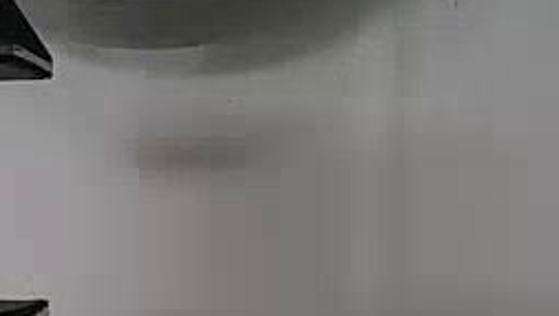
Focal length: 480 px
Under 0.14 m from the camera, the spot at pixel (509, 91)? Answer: No.
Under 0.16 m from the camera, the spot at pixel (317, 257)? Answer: No.
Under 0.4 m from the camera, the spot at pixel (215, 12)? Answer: Yes.
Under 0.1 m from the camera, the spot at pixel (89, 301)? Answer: No.
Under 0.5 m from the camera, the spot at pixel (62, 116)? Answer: Yes.
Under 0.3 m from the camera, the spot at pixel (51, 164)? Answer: Yes.
